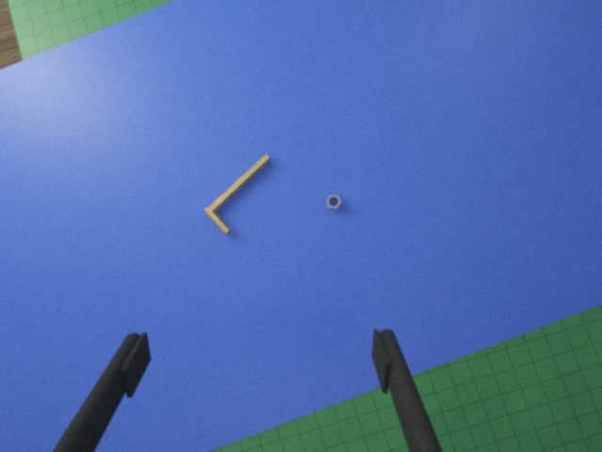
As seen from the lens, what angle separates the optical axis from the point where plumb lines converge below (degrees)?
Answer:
Approx. 6°.
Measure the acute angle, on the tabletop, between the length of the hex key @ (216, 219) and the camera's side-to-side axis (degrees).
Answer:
Approx. 43°.
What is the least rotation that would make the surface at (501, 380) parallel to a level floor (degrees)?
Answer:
Approx. 0°.
